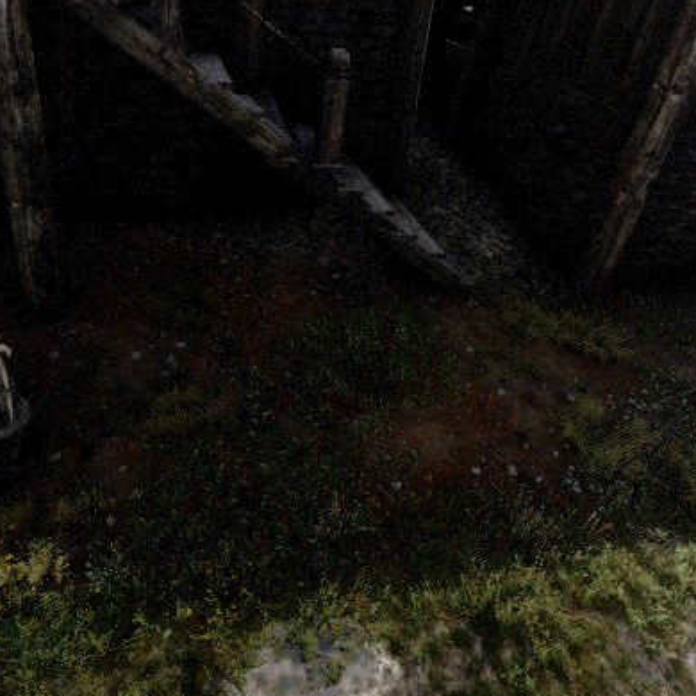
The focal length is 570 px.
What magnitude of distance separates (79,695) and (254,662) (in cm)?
112

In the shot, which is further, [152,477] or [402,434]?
[402,434]

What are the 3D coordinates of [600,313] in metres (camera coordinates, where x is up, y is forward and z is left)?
(0.58, 8.81, -3.77)

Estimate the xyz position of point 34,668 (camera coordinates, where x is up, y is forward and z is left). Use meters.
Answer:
(-2.08, 4.02, 2.09)

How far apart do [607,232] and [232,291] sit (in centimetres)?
549

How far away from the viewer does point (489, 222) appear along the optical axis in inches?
398

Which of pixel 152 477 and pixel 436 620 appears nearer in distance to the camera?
pixel 436 620

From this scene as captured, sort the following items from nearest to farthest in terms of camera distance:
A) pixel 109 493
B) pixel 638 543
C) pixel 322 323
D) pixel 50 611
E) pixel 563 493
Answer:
pixel 50 611, pixel 109 493, pixel 638 543, pixel 563 493, pixel 322 323

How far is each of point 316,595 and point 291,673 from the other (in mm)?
549

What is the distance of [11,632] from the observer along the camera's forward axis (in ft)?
13.7

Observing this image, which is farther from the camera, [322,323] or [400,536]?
[322,323]

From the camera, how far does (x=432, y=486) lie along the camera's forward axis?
5896mm

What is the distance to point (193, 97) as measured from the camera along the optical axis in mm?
5785

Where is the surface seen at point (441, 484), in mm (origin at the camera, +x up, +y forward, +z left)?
(-1294, 5935, -902)

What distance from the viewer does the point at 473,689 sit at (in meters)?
4.40

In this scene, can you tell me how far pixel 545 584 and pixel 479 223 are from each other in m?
6.41

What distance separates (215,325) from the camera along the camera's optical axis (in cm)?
726

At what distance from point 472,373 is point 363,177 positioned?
3.23 m

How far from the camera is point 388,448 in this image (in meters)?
6.18

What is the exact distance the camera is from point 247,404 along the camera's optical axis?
6.24m

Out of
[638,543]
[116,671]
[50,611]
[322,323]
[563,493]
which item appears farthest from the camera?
[322,323]

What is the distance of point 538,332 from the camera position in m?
8.08

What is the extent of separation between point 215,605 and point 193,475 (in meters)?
1.22
